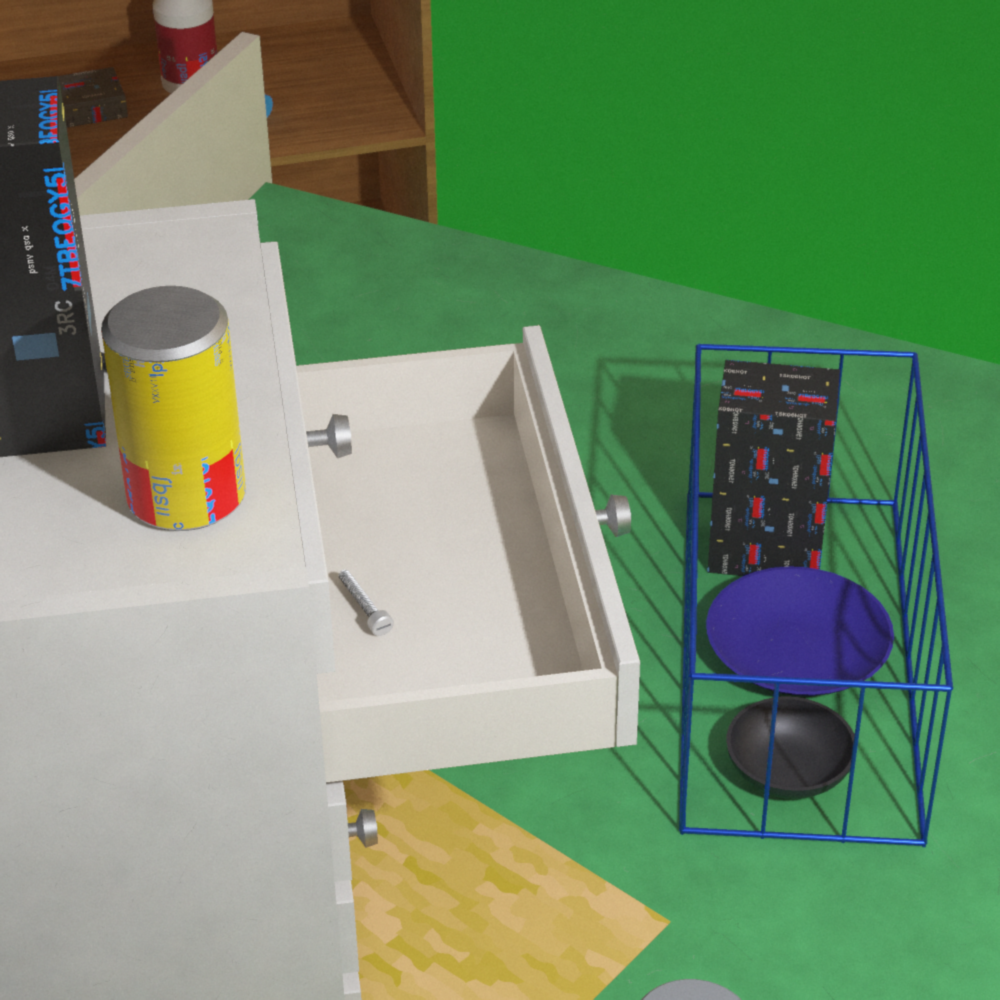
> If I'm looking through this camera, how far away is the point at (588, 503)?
4.6 feet
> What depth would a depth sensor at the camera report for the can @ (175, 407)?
3.9 feet
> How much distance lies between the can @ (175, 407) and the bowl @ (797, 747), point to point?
2.4 feet
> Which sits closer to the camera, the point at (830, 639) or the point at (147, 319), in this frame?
the point at (147, 319)
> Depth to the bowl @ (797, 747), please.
5.7 feet
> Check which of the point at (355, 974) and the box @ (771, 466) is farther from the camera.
the box @ (771, 466)
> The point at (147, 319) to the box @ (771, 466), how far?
2.5 feet
